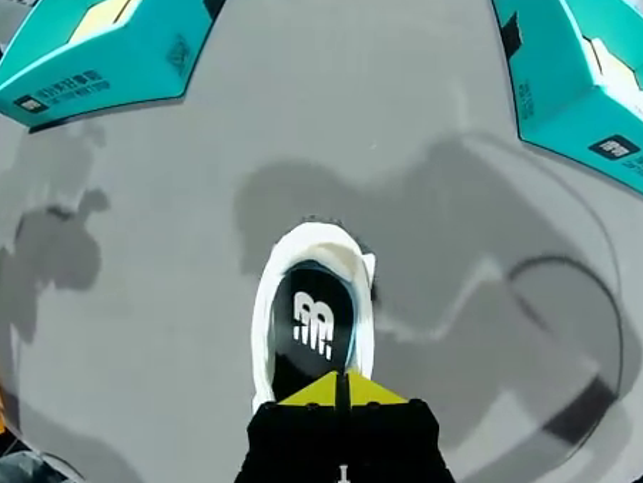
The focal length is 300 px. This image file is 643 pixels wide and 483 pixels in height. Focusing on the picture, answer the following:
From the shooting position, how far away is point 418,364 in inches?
10.61

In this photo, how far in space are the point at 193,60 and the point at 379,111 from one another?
0.236 m

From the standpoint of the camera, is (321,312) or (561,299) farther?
(561,299)

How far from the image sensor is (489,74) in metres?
0.293

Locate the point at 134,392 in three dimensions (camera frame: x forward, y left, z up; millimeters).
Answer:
(278, 228, -173)

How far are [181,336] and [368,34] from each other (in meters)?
0.403

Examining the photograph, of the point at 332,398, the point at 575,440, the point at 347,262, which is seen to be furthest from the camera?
the point at 575,440

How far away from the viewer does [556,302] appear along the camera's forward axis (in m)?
0.267

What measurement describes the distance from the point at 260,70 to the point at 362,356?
0.313 meters

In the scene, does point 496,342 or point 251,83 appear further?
point 251,83

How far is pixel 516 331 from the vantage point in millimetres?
267

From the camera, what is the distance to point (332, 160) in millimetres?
290

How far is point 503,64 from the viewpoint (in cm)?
29.3

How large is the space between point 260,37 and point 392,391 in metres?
0.430

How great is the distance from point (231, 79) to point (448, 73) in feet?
0.821

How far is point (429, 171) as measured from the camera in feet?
0.936

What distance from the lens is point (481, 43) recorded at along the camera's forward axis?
29.7 cm

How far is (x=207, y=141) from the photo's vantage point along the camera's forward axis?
0.299 m

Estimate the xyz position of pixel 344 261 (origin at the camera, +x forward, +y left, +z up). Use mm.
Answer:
(181, -14, -12)

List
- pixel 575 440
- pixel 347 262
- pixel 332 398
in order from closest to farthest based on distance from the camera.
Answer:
1. pixel 332 398
2. pixel 347 262
3. pixel 575 440

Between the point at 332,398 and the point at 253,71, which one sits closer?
the point at 332,398

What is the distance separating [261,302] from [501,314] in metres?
0.241

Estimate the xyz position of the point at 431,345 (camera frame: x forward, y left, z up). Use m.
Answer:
(0.271, -0.107, -0.101)
